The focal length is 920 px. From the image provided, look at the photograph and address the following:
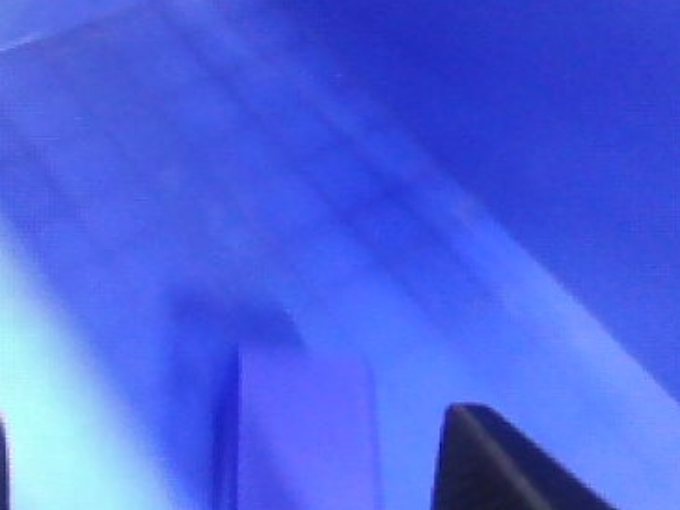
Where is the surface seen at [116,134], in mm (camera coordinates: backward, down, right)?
(-414, -55, -103)

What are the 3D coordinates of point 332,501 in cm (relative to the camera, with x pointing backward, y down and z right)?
(-28.9, 7.7, -0.3)

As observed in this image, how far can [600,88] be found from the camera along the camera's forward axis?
336 mm

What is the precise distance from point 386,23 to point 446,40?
3.4 centimetres

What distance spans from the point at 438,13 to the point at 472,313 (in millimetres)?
124

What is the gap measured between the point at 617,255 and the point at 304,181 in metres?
0.14

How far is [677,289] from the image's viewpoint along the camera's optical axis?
35.1cm

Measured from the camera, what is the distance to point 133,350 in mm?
353

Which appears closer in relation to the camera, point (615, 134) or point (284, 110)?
point (615, 134)

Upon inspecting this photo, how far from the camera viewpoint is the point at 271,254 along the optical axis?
39.2cm

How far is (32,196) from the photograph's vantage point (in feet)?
1.26

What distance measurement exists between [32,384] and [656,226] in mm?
234

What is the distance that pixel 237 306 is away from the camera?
0.37 metres

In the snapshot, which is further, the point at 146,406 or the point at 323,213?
the point at 323,213

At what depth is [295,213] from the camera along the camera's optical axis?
0.41 m

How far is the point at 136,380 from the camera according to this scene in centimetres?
34.6

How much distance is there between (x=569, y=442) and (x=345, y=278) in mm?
107

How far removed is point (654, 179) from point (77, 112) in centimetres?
24.7

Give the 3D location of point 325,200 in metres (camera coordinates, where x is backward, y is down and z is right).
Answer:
(-0.416, -0.025, -0.007)

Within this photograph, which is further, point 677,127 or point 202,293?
point 202,293

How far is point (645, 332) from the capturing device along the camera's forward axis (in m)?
0.37

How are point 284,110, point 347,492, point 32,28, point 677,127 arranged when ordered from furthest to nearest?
point 284,110, point 32,28, point 677,127, point 347,492

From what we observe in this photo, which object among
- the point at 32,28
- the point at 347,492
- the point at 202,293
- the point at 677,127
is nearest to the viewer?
the point at 347,492
